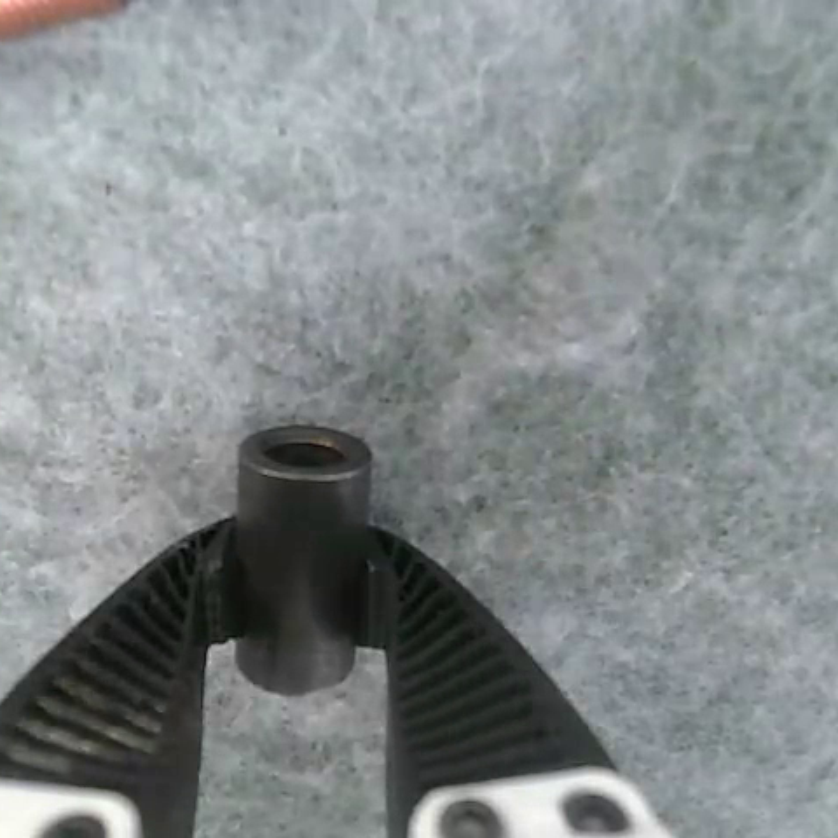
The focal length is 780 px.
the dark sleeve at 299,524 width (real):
1.8 centimetres
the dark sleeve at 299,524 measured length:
4.0 centimetres
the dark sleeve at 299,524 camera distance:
10.7 centimetres
